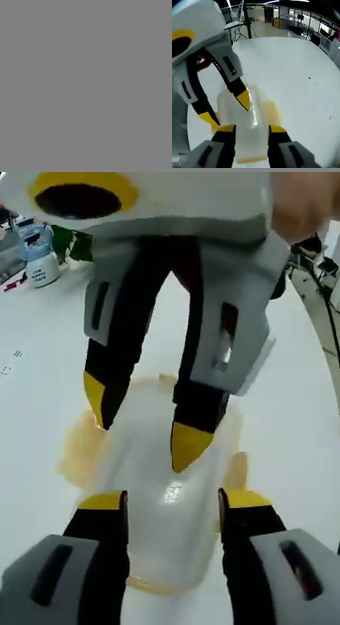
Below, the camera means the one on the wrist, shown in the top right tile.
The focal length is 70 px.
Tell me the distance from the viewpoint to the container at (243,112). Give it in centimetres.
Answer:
Maybe 21.3 centimetres.
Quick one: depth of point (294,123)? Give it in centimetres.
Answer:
Looks like 18.3 centimetres.
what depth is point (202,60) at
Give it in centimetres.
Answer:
42.2 centimetres.
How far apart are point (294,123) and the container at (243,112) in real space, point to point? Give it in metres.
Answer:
roughly 0.166 metres
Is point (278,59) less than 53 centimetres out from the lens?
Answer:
yes
